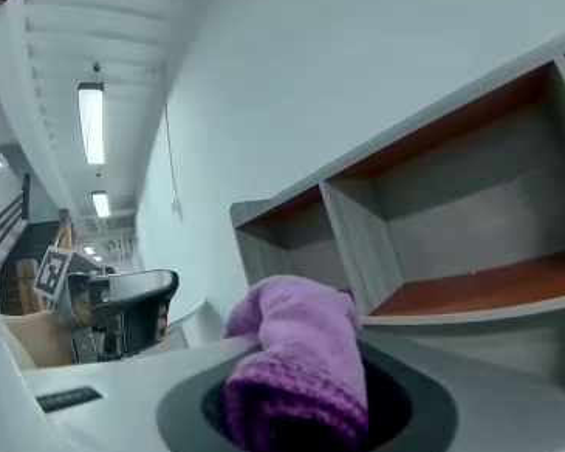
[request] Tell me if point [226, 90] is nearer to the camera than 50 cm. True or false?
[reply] false
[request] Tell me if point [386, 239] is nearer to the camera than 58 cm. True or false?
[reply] true
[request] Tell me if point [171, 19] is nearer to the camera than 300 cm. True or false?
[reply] true
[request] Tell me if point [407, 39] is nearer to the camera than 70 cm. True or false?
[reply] true
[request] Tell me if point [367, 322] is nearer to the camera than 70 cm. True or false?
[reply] true
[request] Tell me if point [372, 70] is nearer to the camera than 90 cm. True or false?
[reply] true
